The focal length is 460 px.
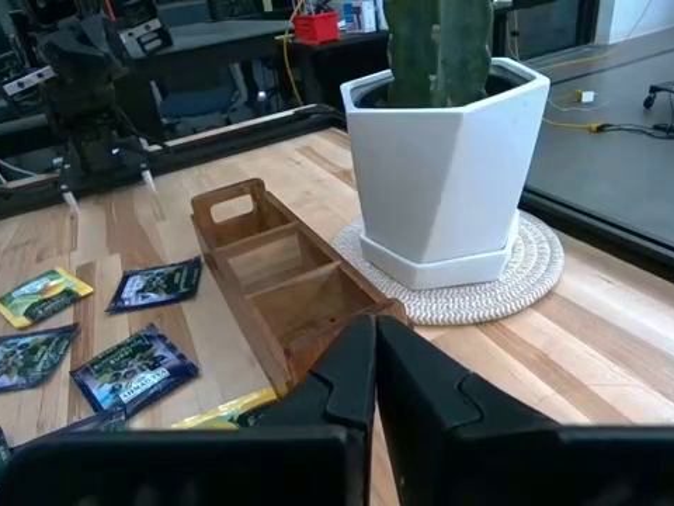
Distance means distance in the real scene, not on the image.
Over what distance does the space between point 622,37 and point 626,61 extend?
79.0 cm

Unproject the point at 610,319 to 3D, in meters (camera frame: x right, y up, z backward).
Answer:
(0.182, -0.044, -0.299)

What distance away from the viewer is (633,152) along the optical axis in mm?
2680

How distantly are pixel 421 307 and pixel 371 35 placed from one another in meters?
2.36

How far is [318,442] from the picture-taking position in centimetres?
3.4

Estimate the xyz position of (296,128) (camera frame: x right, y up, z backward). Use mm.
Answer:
(-66, 206, -753)

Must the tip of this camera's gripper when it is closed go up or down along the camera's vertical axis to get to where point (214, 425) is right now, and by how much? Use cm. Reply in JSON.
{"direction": "down", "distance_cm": 8.2}

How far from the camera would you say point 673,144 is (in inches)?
106.11

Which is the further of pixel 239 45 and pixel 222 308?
pixel 239 45

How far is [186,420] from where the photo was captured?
0.900ft

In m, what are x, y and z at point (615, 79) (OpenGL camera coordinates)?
(2.497, 1.554, -4.023)

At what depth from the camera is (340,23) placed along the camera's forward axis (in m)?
2.44

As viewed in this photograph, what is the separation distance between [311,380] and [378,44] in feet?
8.93

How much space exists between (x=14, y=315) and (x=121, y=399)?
7.38 inches

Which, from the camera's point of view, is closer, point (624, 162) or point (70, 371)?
point (70, 371)

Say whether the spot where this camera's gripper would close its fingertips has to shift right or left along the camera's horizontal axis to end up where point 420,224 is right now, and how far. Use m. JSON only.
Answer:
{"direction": "right", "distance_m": 0.046}

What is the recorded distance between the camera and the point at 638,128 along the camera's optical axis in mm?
2944

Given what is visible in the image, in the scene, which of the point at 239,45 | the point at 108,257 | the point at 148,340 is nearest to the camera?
the point at 148,340

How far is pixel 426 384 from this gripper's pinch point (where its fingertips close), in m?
0.04

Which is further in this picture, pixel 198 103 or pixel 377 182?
pixel 198 103

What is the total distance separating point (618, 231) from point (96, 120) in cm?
63.5

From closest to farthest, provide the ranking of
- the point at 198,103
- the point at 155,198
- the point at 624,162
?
the point at 155,198 < the point at 198,103 < the point at 624,162

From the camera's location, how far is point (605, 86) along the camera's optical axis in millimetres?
3857

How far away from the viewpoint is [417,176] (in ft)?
0.94

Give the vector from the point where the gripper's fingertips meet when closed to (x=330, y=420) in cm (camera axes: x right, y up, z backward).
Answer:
(-1.2, -0.3, 5.1)

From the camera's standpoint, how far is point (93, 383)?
30.9 centimetres

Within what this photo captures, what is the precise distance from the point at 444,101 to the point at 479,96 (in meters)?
0.03
